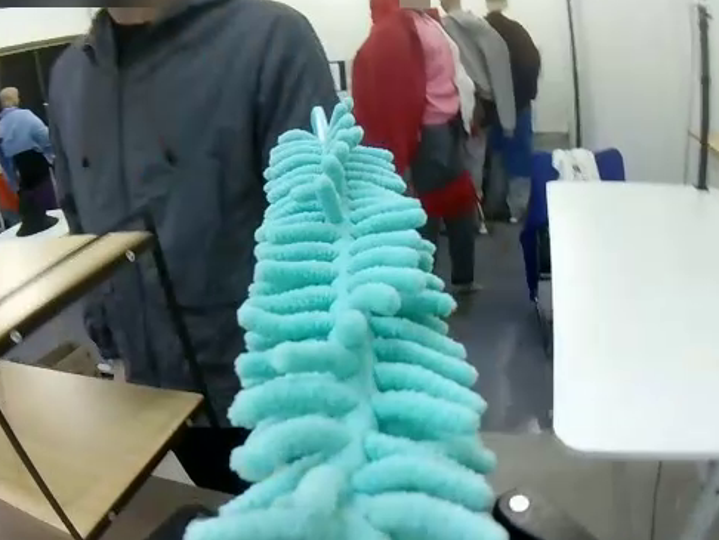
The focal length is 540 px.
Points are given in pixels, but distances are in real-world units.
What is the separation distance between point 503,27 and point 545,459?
7.802 feet

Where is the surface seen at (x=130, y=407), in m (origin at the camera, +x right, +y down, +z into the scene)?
(-0.236, 0.141, 0.504)

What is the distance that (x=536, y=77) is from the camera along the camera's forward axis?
2.929m

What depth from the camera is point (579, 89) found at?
3.077 metres

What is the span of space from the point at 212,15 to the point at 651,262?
3.046ft

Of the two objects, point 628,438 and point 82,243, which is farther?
point 628,438

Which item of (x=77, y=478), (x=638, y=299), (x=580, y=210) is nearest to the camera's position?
(x=77, y=478)

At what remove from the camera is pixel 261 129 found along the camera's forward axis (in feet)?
2.059

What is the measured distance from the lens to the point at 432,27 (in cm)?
212.1

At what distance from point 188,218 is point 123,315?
19.1 cm

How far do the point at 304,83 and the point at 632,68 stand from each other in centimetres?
310.2

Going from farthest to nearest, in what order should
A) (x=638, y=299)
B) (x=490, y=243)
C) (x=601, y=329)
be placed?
(x=490, y=243), (x=638, y=299), (x=601, y=329)

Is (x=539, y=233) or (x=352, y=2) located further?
(x=352, y=2)

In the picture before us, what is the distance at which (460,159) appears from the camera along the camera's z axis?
2.266 meters

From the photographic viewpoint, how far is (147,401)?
0.513 meters

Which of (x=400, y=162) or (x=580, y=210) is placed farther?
(x=400, y=162)

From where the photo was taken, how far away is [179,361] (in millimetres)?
711

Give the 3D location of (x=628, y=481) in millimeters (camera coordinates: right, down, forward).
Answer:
(851, 648, 1431)

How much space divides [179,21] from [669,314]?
2.890 feet

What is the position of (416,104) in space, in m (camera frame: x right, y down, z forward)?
(0.239, -0.688, 2.133)

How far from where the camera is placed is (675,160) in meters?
3.067

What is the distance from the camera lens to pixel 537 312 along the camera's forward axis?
94.45 inches

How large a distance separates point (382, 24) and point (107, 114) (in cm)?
175.9
